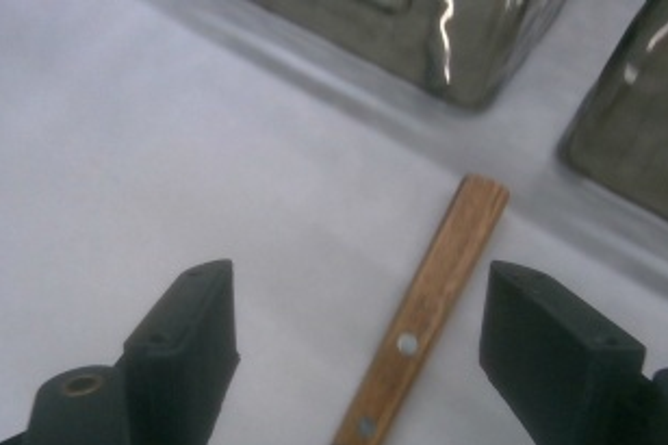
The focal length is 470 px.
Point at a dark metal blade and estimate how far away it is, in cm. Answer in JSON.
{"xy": [421, 326], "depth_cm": 14.1}
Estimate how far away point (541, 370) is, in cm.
8.1
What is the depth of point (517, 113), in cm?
17.6
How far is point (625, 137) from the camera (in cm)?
13.9
